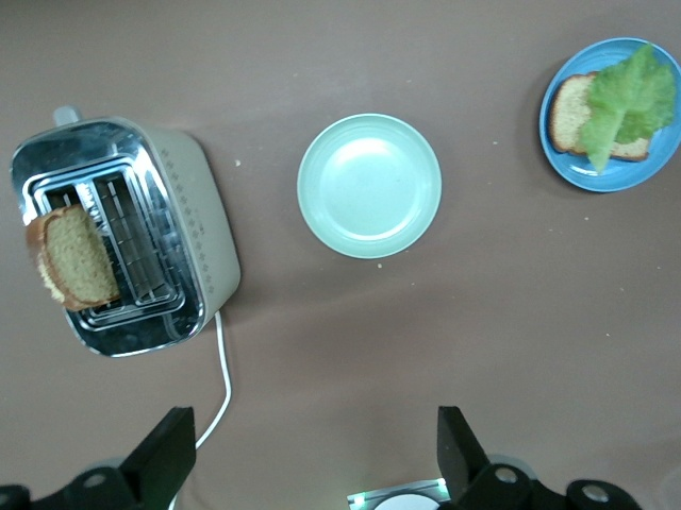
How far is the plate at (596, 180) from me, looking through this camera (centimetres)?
~58.0 centimetres.
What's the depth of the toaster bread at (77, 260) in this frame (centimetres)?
~41.4 centimetres.
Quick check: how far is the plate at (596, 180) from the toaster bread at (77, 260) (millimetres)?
~660 millimetres.
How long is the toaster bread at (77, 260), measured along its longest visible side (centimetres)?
~10.2 centimetres.
